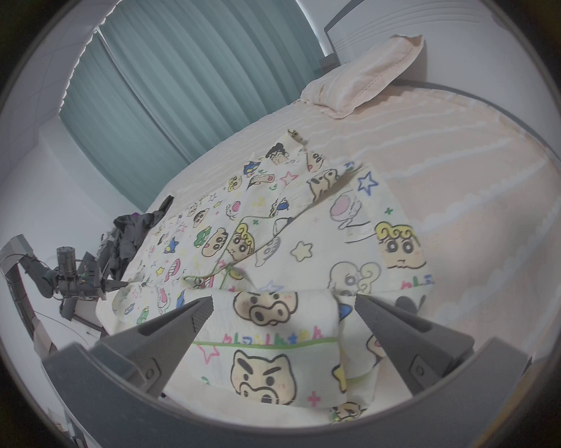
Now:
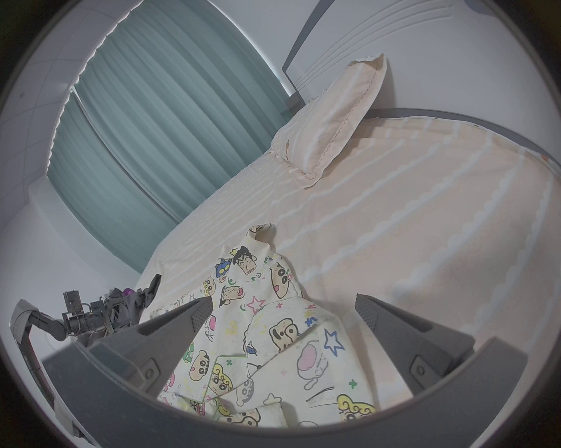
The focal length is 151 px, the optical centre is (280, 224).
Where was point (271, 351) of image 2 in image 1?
[306, 201]
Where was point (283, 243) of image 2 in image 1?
[315, 146]
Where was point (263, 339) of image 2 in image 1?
[300, 190]
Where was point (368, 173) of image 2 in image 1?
[393, 114]
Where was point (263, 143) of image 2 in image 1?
[289, 95]
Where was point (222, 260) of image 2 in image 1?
[251, 162]
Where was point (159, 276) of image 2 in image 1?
[171, 197]
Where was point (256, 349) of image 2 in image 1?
[289, 203]
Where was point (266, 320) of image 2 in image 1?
[302, 180]
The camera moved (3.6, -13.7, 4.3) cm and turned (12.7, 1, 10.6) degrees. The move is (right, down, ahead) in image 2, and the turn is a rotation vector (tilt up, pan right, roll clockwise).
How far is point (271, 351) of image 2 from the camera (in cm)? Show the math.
Same point in image 1: (306, 201)
Lens distortion: too large to triangulate
Depth by eye ~ 13.9 cm
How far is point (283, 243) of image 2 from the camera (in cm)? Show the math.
Same point in image 1: (315, 146)
Lens distortion: too large to triangulate
Depth by eye ~ 27.0 cm
